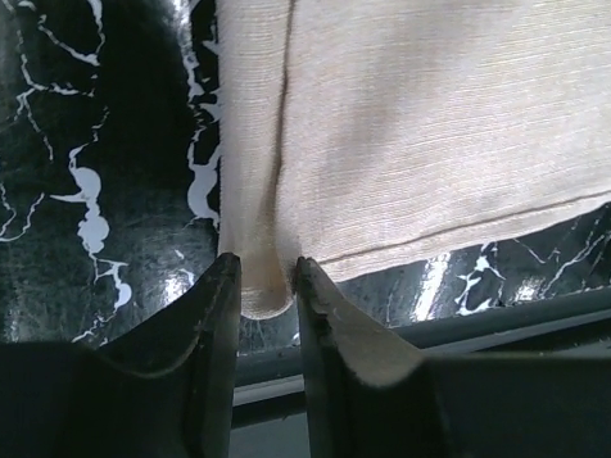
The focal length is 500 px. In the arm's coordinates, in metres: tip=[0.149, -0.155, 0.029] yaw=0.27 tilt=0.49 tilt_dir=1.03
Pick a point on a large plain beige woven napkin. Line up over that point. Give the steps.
Large plain beige woven napkin: pixel (453, 68)
Where the gripper would land: (253, 237)
Gap right in the picture ~ 0.066 m
Gap up in the picture ~ 0.050 m
Picture right, in the arm's axes = (cos(yaw), sin(yaw)) = (cos(0.27), sin(0.27)) = (0.964, 0.267)
Picture up, in the arm's axes = (-sin(yaw), cos(yaw)) = (-0.267, 0.964)
Move = gap right * picture right + gap up * picture up = 0.066 * (0.964, 0.267) + 0.050 * (-0.267, 0.964) = (0.050, 0.066) m
New position = tip + move = (0.149, -0.155) + (0.050, 0.066) = (0.199, -0.089) m
Length of the move = sqrt(0.050**2 + 0.066**2) = 0.083 m
Lined up already (within 0.02 m)? 0.083 >= 0.02, so no
